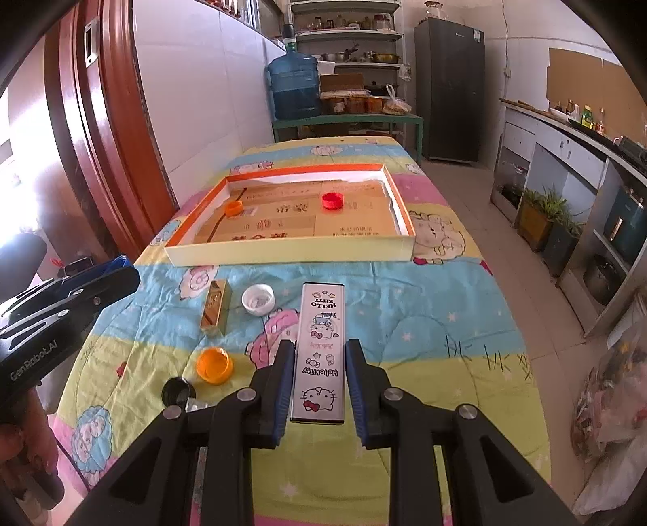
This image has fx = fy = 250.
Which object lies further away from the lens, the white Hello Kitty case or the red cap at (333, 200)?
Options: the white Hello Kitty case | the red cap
the red cap
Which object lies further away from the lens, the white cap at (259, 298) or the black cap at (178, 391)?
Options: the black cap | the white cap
the white cap
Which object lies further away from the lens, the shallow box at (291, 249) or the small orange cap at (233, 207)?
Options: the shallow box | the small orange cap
the small orange cap
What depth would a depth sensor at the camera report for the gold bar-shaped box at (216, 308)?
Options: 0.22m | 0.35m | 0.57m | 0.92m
0.22m
